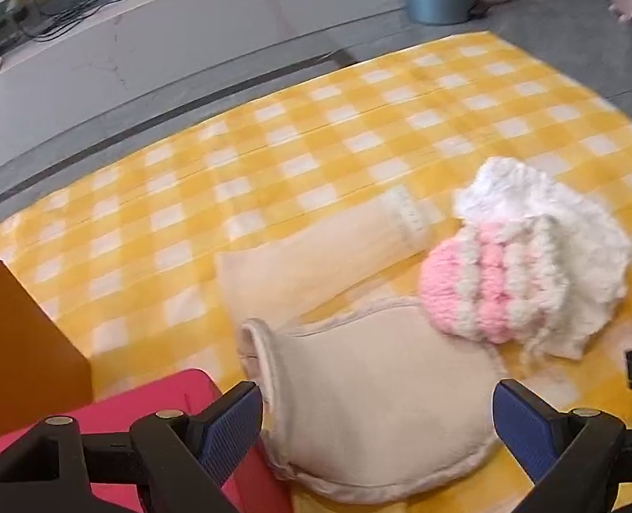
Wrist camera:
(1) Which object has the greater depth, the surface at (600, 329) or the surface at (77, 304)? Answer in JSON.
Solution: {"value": "surface at (77, 304)"}
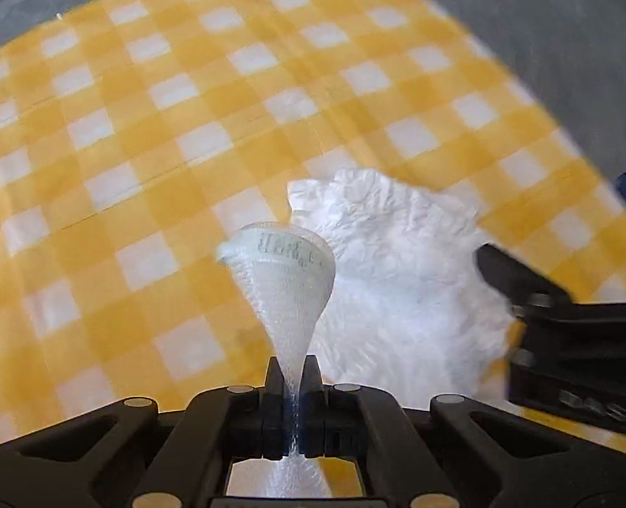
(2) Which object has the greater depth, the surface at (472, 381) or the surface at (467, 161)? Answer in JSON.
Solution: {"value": "surface at (467, 161)"}
